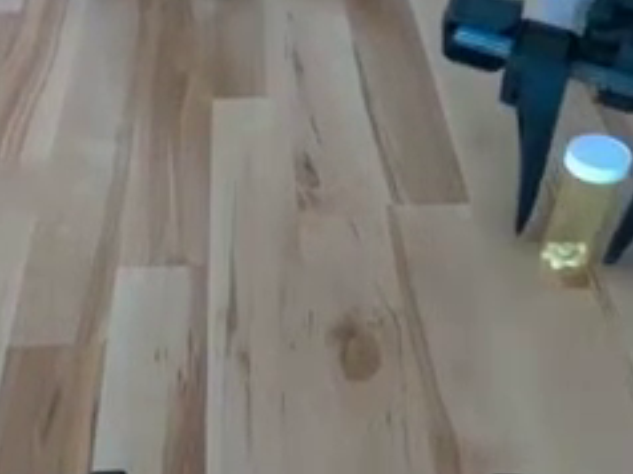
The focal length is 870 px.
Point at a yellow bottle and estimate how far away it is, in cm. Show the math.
Position in the image: (591, 174)
Edge pixels: (553, 276), (605, 136)
Apparent size = sqrt((605 - 553)^2 + (276 - 136)^2) = 149 px
True size ≈ 6.8 cm
Depth = focal length * true size / apparent size = 870 * 6.8 / 149 = 39.7 cm
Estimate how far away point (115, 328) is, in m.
0.387
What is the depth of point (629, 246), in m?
0.405
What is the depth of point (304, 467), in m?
0.336
